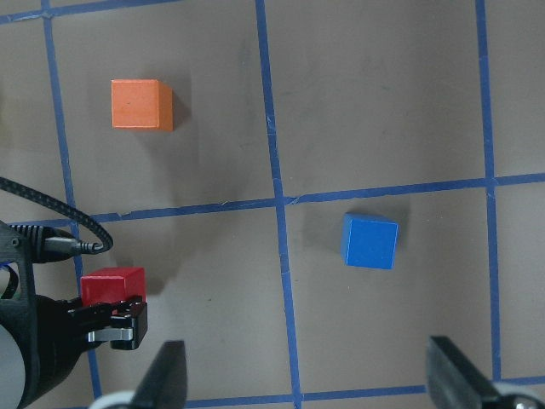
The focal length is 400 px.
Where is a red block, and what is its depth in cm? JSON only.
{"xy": [112, 285], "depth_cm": 39.1}
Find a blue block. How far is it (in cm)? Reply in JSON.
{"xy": [370, 236], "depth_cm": 40.2}
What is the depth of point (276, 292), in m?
0.47
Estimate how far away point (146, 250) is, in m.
0.47
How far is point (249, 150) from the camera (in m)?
0.45
